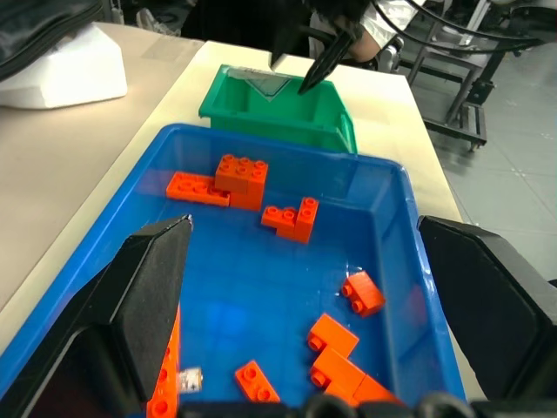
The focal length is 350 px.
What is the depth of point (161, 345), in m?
0.08
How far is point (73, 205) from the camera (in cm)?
30.6
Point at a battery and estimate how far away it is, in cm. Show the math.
Pixel: (189, 378)
Opposite edges: (189, 369), (191, 392)
Size in the image = √((191 - 189)² + (392 - 369)²) = 23 px
Actual size ≈ 1.3 cm
Distance from the camera = focal length · actual size / size in the image = 350 · 1.3 / 23 = 19.8 cm
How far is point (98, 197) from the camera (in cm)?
31.6
